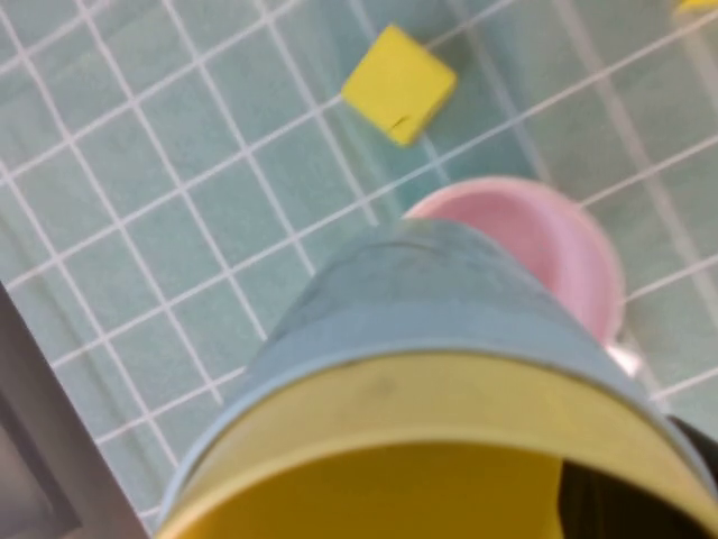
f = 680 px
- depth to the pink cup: 28.7 centimetres
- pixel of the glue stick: no glue stick visible
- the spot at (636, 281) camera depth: 30.2 centimetres
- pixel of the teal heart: not in view
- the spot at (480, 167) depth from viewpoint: 30.7 centimetres
